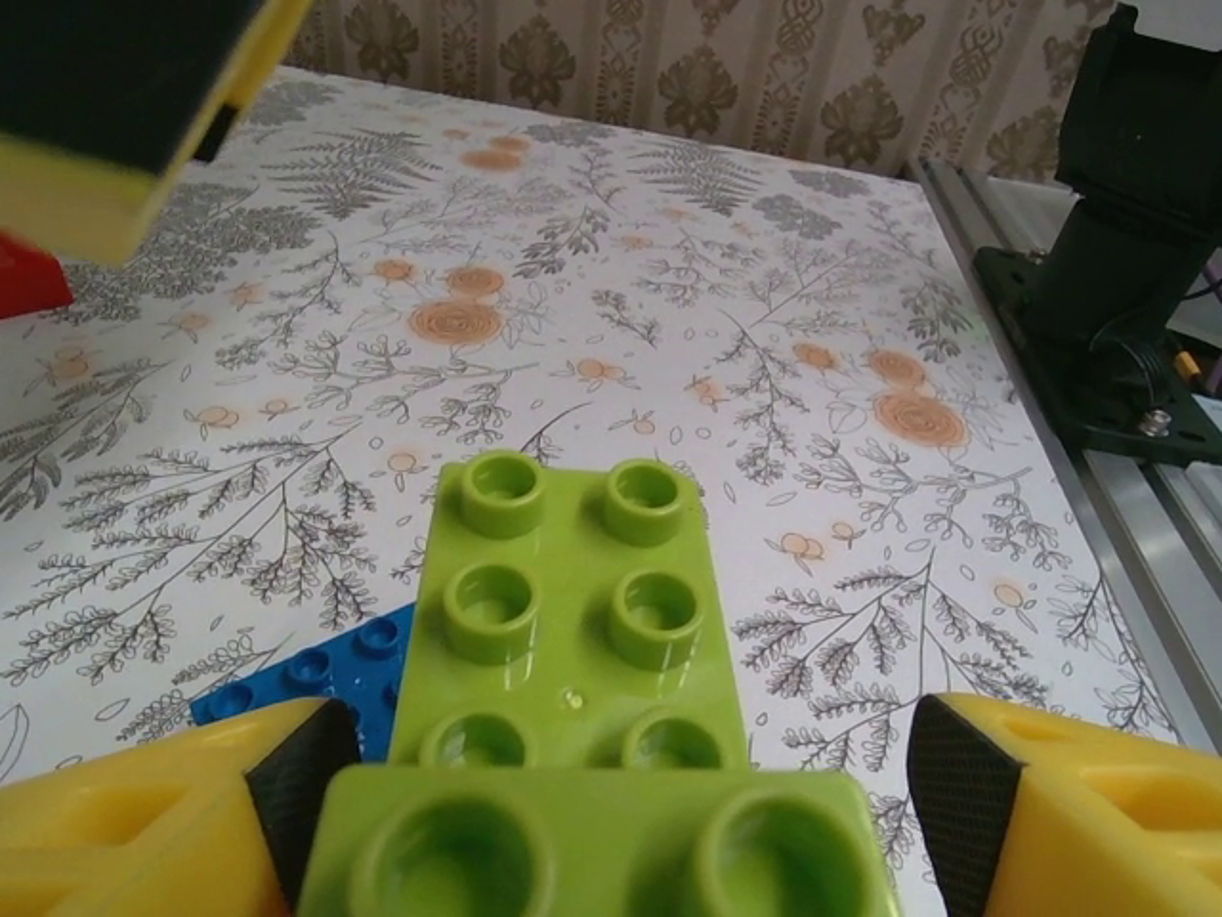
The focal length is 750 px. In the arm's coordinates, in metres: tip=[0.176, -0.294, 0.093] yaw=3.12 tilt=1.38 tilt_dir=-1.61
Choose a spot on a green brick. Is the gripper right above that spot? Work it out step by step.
Green brick: pixel (592, 841)
Where the gripper would land: (631, 731)
Error right in the image ≈ -0.005 m
Error up in the image ≈ -0.027 m
Image right, in the arm's axes = (cos(yaw), sin(yaw)) = (cos(3.12), sin(3.12)) = (-1.000, 0.022)
Image up, in the arm's axes = (-sin(yaw), cos(yaw)) = (-0.022, -1.000)
Move = error right * image right + error up * image up = -0.005 * (-1.000, 0.022) + (-0.027) * (-0.022, -1.000) = (0.006, 0.027) m
Goal = tip + move = (0.176, -0.294) + (0.006, 0.027) = (0.182, -0.267) m
Length of the move = sqrt(0.006^2 + 0.027^2) = 0.028 m
Lined up (within 0.02 m)? 0.028 >= 0.02, so no
